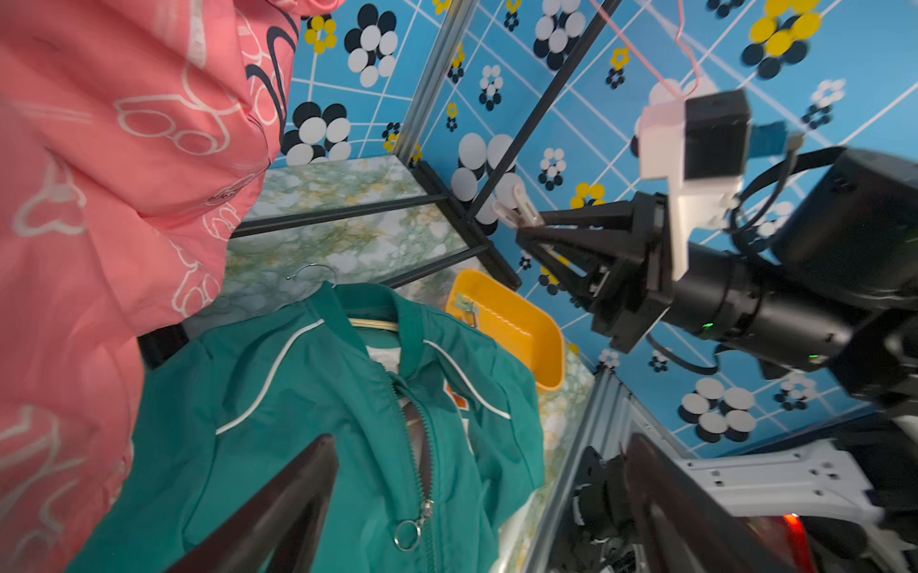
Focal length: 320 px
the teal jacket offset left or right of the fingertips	16.6 centimeters to the left.
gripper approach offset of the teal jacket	14.1 centimeters.
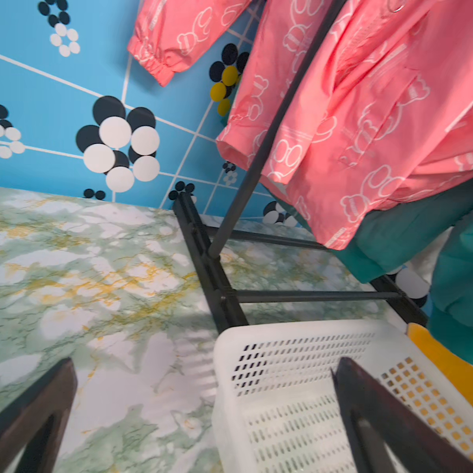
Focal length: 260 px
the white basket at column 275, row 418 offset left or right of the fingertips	9.7 centimeters to the right.
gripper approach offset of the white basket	13.5 centimeters.
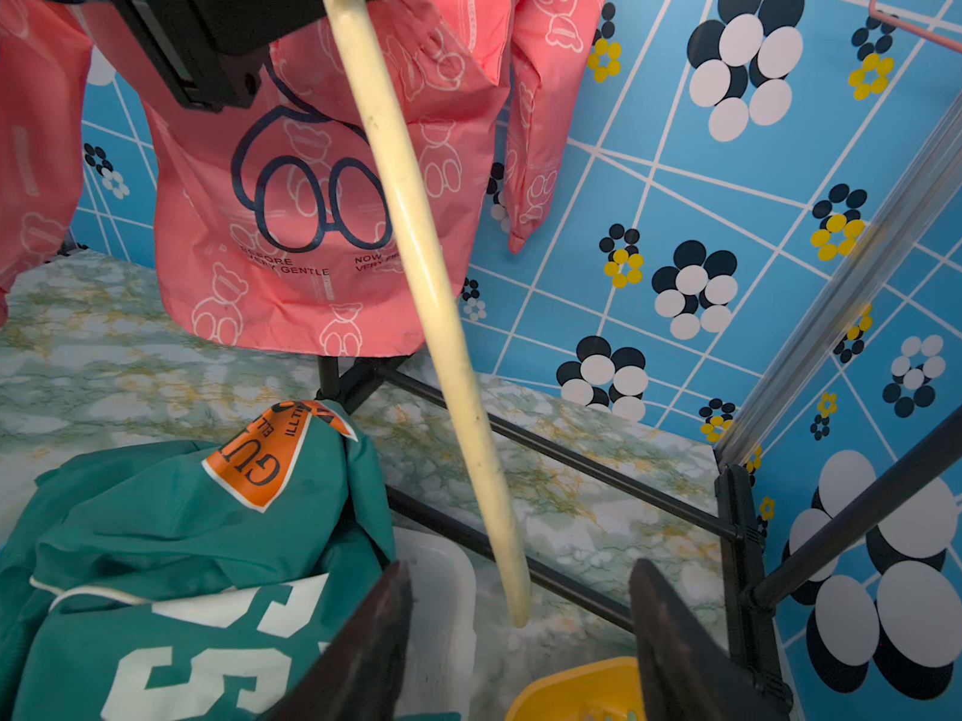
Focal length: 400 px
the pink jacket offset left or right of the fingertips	18.5 centimeters to the left.
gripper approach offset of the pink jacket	24.2 centimeters.
